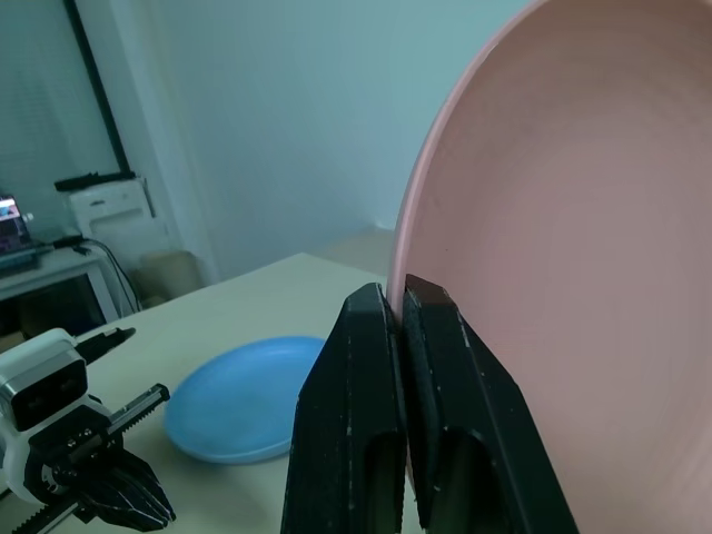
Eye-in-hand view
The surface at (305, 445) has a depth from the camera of 5.8 centimetres.
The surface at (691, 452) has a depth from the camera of 14.7 centimetres.
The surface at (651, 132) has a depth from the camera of 14.4 centimetres.
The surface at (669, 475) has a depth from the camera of 14.3 centimetres.
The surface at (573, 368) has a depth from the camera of 13.1 centimetres.
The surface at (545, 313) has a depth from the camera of 12.6 centimetres.
